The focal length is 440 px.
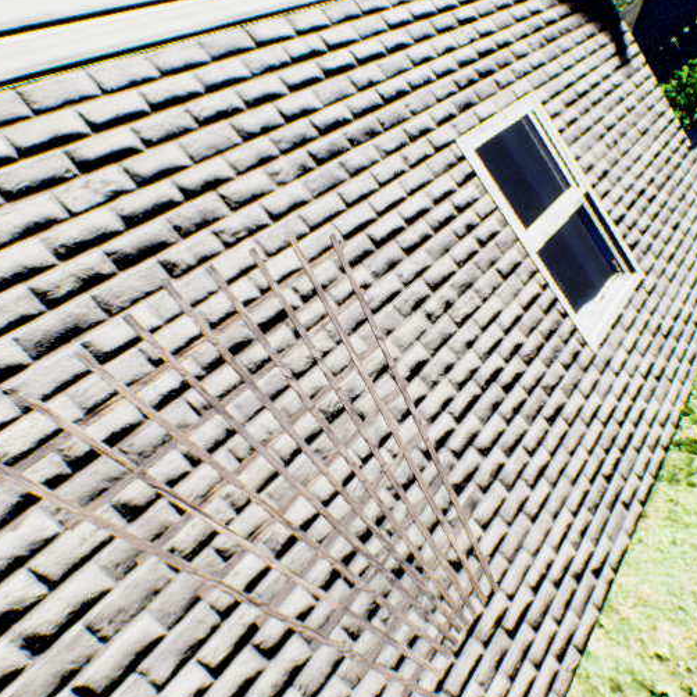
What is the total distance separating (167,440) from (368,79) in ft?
6.89

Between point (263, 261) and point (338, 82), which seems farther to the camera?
point (338, 82)

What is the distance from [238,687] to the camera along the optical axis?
4.92 feet

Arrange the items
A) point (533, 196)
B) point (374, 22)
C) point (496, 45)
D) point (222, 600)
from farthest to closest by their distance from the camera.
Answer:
point (533, 196) → point (496, 45) → point (374, 22) → point (222, 600)

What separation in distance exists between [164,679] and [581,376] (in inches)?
102

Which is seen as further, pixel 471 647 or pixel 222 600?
pixel 471 647

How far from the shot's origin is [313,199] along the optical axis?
211 cm

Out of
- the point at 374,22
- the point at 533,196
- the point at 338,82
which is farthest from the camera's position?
the point at 533,196

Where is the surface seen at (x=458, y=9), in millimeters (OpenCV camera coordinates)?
(740, -2225, 2990)

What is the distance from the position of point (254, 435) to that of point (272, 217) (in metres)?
0.94

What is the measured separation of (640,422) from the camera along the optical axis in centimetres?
290

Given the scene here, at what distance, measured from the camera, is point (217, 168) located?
1.93 m

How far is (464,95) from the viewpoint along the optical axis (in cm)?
281

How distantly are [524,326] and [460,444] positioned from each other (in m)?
0.88

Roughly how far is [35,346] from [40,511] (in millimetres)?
515

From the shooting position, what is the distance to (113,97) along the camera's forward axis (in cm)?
181

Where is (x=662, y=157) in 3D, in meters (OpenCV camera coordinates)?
(2.90, -1.75, 3.97)

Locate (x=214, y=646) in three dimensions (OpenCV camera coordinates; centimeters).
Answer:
(-45, 102, 150)

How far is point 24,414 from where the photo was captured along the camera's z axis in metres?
1.44

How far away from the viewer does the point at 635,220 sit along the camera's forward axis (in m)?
3.48

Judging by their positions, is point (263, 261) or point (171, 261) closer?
point (171, 261)

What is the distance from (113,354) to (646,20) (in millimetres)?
48590

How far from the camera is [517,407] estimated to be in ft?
7.88
